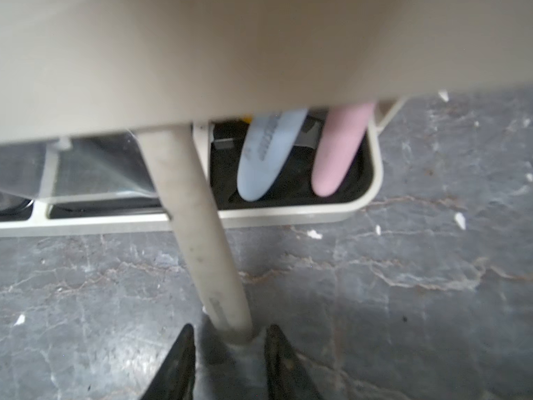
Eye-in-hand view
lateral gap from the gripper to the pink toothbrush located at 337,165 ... 4 cm to the right
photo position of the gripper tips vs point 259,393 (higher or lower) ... higher
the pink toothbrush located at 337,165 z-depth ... 9 cm
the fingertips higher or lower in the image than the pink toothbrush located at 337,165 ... lower
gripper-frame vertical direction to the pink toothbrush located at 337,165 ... up
